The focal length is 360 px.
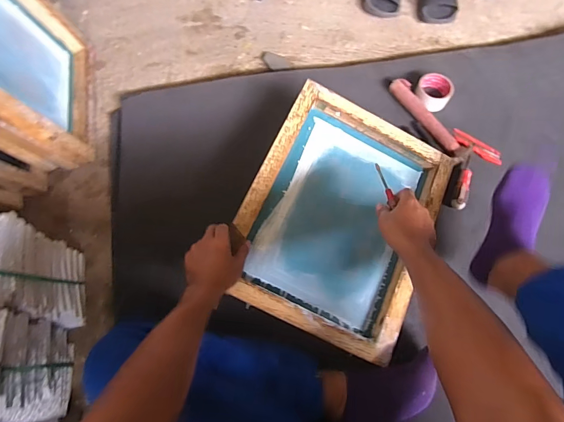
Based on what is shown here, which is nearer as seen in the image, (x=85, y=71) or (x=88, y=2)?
(x=85, y=71)

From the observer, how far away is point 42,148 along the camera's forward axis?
0.769 metres

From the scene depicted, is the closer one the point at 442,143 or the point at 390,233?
the point at 390,233

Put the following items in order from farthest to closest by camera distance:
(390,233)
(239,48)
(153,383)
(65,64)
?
(239,48) → (65,64) → (390,233) → (153,383)

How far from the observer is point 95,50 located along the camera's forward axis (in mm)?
994

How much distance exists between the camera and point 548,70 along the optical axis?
990mm

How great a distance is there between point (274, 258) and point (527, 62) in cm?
91.1

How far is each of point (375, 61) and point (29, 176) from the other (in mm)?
902

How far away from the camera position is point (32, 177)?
802 mm

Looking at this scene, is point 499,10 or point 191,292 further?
point 499,10

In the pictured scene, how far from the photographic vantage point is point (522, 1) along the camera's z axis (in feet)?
3.582

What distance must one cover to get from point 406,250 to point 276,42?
77.5 cm

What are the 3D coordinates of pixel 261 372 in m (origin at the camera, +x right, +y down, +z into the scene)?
(-0.033, 0.264, 0.592)

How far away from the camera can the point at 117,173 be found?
849 mm

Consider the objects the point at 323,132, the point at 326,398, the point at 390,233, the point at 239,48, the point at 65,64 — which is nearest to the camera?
the point at 390,233

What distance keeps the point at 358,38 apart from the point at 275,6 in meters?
0.268

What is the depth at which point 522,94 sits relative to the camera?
3.110 ft

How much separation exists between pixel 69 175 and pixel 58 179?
26 millimetres

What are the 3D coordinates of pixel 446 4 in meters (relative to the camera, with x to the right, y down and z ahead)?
(0.484, -0.608, 1.068)

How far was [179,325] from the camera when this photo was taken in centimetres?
50.0

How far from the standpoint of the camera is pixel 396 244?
53.8 cm

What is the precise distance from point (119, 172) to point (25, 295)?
13.01 inches

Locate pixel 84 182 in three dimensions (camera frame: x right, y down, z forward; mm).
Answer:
(-466, -67, 854)
